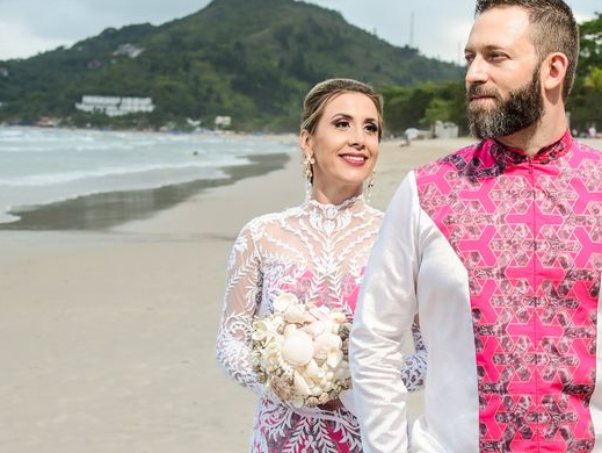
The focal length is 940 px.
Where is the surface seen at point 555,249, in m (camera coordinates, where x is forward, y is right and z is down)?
(2.13, 0.58, 0.05)

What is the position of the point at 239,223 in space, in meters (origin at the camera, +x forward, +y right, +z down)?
(20.15, -1.32, -0.06)

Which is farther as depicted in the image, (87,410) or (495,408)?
(87,410)

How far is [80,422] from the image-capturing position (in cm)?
689

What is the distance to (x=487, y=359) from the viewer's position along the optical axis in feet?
7.03

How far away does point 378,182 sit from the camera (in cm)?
3243

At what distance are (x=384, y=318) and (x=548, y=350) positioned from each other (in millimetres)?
398

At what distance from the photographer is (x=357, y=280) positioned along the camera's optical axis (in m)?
3.10

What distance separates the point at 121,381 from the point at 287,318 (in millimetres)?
5362

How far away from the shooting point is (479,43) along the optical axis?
2.25 metres

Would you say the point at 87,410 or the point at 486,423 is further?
the point at 87,410

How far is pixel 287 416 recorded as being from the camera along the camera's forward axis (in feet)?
9.98

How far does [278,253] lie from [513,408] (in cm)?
122

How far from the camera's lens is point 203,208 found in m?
23.5

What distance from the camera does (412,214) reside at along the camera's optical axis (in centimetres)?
225

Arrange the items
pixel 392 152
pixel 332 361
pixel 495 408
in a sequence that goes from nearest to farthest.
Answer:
pixel 495 408
pixel 332 361
pixel 392 152

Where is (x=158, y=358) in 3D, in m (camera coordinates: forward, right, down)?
(8.60, -1.30, 1.20)

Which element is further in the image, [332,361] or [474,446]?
[332,361]

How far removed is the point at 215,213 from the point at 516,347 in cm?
2039

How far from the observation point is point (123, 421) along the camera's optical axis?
6881 millimetres

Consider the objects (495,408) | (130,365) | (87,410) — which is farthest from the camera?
(130,365)

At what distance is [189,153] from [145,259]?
5674cm

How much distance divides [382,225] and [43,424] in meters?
5.16
